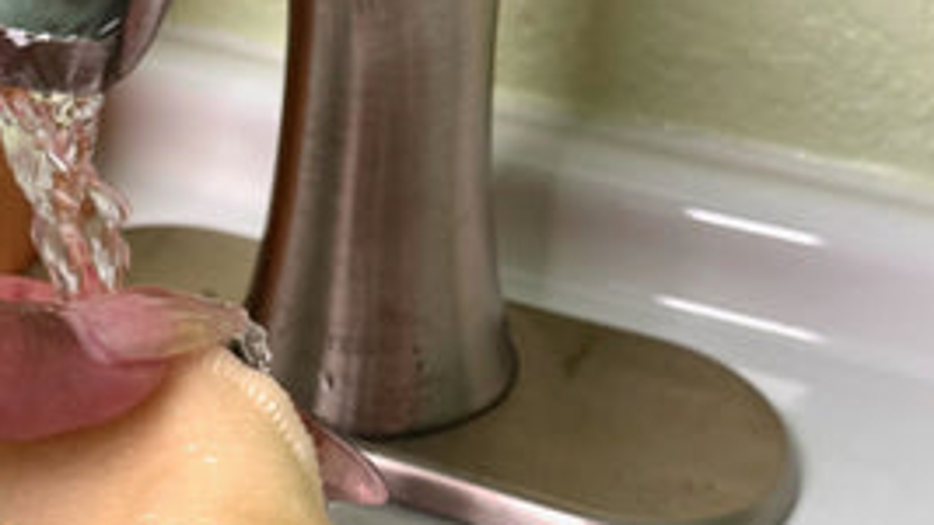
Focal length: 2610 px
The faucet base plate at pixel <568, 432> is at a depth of 466 mm.
